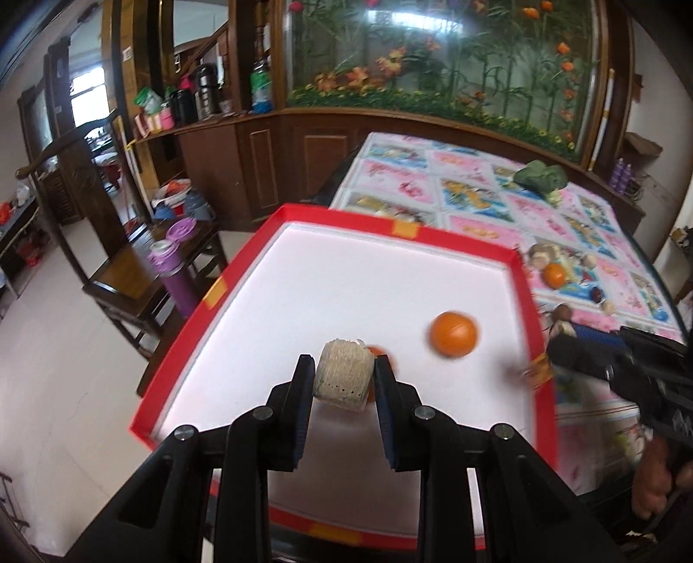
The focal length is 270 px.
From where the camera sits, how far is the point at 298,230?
0.945 feet

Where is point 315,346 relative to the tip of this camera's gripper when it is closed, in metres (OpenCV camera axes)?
(-0.021, 0.004, 0.058)

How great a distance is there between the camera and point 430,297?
225 mm

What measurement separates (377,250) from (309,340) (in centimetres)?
12.3

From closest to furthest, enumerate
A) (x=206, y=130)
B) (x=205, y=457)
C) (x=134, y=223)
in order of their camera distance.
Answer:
1. (x=205, y=457)
2. (x=206, y=130)
3. (x=134, y=223)

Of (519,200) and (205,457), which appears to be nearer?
(205,457)

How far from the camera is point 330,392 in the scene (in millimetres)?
105

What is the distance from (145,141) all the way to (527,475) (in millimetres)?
2076

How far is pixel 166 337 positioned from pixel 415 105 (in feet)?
4.698

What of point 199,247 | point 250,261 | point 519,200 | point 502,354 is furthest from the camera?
point 199,247

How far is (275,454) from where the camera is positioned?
65 millimetres

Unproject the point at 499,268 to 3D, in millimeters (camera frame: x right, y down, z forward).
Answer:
(168, -27, 254)

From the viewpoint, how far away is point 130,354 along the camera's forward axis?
0.922 meters

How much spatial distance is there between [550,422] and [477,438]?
0.117 meters

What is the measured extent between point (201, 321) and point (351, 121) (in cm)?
131.8

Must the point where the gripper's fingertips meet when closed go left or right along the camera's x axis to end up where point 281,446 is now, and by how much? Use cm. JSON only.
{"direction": "left", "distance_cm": 1.8}

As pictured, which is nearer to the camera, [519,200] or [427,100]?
[519,200]

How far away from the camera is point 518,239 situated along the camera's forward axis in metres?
0.327

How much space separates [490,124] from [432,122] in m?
0.340

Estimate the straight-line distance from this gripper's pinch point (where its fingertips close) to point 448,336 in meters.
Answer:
0.078

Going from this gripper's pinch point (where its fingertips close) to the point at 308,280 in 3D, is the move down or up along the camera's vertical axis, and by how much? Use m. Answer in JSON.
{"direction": "up", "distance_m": 0.045}

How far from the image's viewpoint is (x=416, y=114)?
109.2 cm

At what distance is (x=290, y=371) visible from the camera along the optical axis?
0.574ft

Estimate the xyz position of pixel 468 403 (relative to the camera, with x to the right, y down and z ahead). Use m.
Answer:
(0.085, 0.076, 0.158)

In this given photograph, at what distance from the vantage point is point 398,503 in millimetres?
116

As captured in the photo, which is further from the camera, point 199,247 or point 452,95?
point 452,95

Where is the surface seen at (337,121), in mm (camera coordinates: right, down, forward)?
(-35, -873, 1156)
